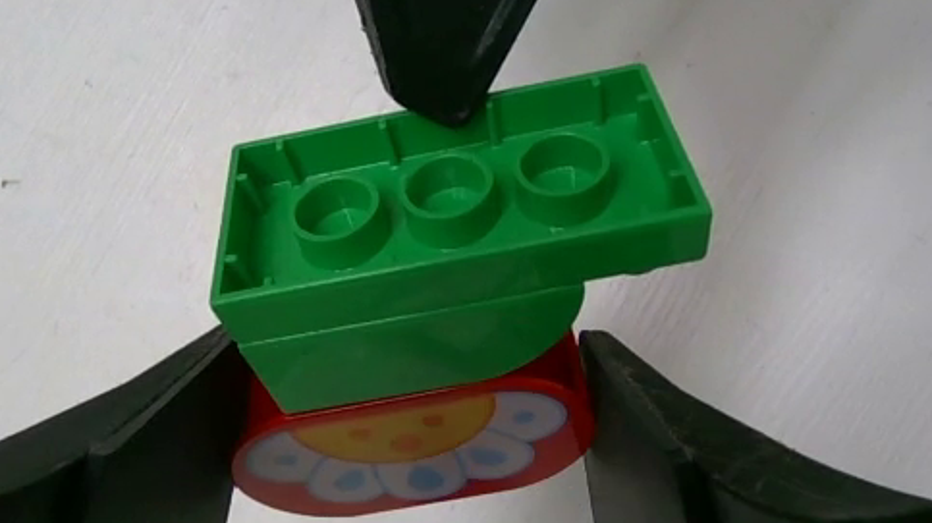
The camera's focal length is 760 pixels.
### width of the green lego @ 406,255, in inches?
1.6 inches

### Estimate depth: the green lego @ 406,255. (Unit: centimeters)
10.4 centimeters

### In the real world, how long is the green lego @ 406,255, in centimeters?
6.6 centimeters

